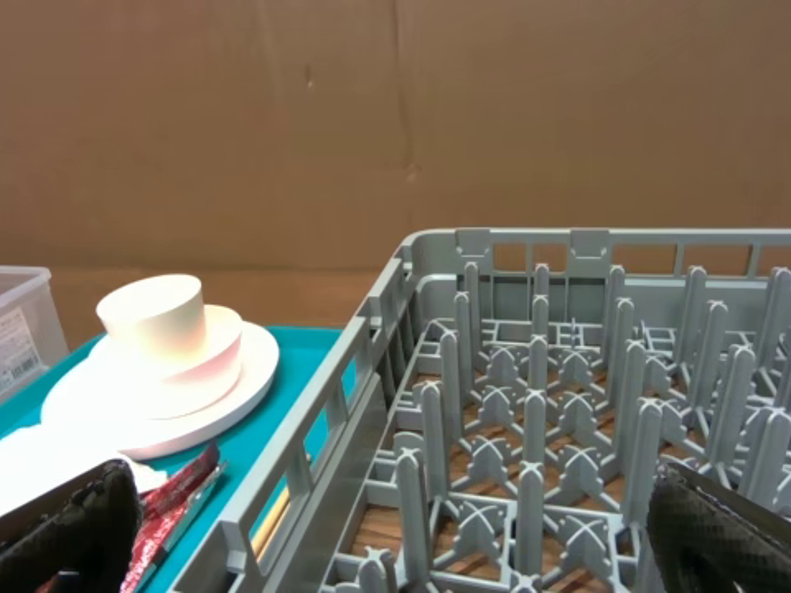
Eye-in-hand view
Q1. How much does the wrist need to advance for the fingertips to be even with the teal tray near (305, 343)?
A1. Close to 356 millimeters.

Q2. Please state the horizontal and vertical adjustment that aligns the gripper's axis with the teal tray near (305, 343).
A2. The gripper should go 80 millimeters left and 174 millimeters down.

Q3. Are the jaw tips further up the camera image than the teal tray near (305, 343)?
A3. No.

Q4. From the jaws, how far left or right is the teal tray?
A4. Roughly 80 millimeters left.

